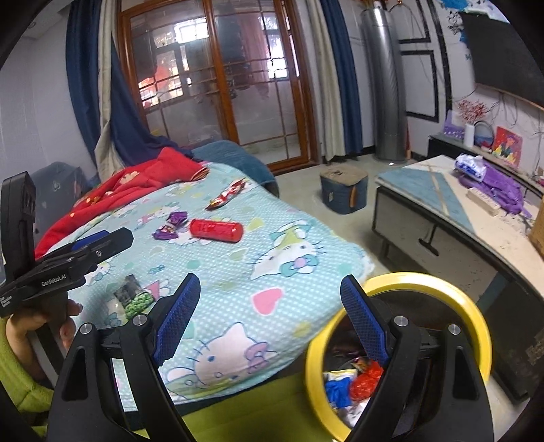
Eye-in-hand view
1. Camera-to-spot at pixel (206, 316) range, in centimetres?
approximately 20.3cm
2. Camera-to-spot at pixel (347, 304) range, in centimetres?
approximately 10.0cm
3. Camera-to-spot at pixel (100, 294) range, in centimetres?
approximately 24.7cm
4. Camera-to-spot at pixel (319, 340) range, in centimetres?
approximately 22.2cm
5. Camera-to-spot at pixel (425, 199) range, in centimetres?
approximately 57.4cm
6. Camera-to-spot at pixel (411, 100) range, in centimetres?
approximately 157.7cm
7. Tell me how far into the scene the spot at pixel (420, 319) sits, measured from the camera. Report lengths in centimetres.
approximately 26.2cm
